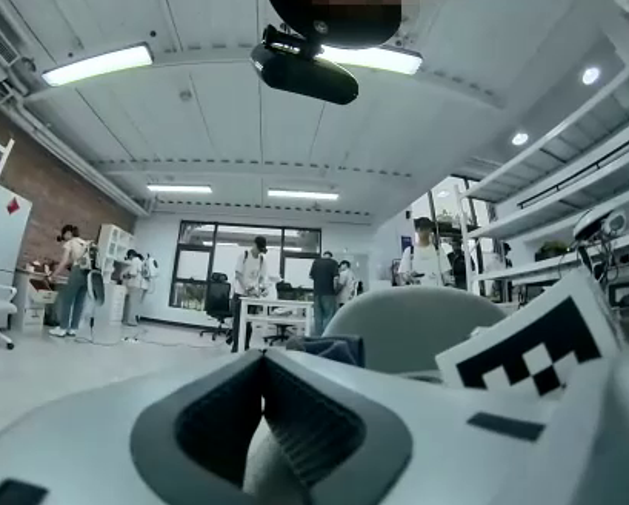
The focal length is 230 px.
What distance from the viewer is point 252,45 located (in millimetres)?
1531

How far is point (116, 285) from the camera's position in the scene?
10.426 ft

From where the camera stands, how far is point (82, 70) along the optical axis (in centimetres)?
96.6

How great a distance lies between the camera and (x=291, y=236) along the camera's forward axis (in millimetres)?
5158

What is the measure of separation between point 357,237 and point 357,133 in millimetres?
2848

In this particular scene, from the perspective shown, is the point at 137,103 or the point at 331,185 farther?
the point at 331,185

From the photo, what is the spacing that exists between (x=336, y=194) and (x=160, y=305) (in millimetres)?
4253

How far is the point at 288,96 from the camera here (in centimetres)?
217.0

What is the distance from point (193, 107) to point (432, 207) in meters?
6.23

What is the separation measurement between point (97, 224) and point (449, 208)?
857.2 cm

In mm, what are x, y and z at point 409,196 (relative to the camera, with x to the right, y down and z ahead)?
(1810, -1018, 4294)

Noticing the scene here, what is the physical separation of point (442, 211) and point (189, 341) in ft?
22.37

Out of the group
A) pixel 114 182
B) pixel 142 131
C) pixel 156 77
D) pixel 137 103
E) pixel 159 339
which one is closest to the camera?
pixel 156 77

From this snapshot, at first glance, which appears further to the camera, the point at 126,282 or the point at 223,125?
the point at 126,282

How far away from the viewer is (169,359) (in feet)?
7.01

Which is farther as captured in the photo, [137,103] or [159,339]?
[159,339]

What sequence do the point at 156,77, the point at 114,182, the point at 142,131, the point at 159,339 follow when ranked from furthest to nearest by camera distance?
the point at 114,182, the point at 159,339, the point at 142,131, the point at 156,77

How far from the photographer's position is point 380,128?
2.73 metres

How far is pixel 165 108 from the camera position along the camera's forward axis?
206.7 centimetres

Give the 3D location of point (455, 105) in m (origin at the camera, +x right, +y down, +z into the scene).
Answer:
(1.693, -1.600, 2.269)

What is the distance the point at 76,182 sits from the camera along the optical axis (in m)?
2.43

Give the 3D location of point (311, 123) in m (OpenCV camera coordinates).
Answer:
(0.014, -1.569, 2.629)

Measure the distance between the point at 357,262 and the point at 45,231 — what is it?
5.77 metres
